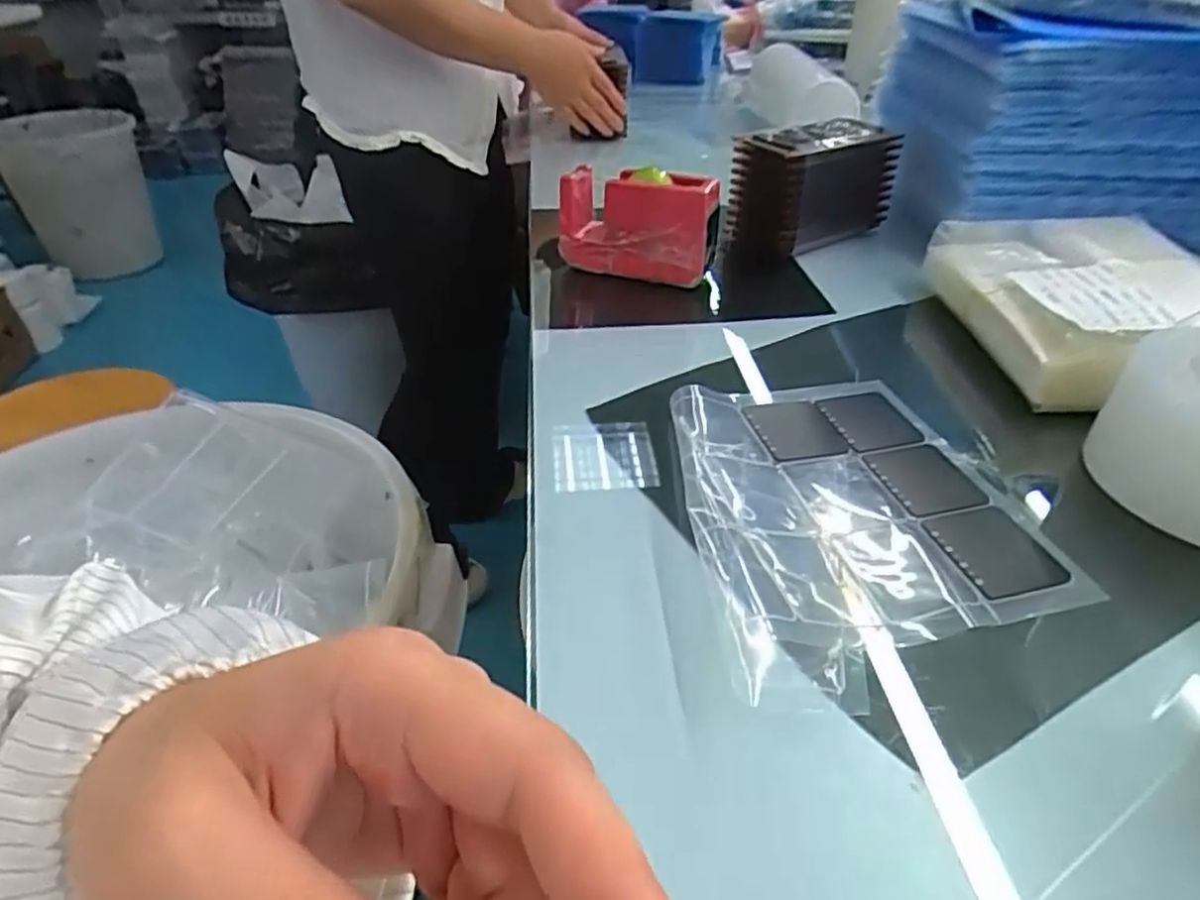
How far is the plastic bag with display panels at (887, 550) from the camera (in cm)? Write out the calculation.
Edges: (721, 595), (1106, 595)
Real size ≈ 21.6 cm
Size in pixels = 1106 − 721 = 385 px
Focal length ≈ 700 px
Depth = focal length × real size / size in pixels = 700 × 21.6 / 385 = 39.3 cm
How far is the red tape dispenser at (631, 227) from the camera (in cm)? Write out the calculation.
Edges: (558, 226), (717, 226)
Real size ≈ 14.0 cm
Size in pixels = 717 − 558 = 159 px
Depth = focal length × real size / size in pixels = 700 × 14.0 / 159 = 61.6 cm
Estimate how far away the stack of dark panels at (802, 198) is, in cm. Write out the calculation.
Edges: (728, 202), (896, 173)
Real size ≈ 16.7 cm
Size in pixels = √((896 − 728)² + (202 − 173)²) = 170 px
Depth = focal length × real size / size in pixels = 700 × 16.7 / 170 = 68.8 cm
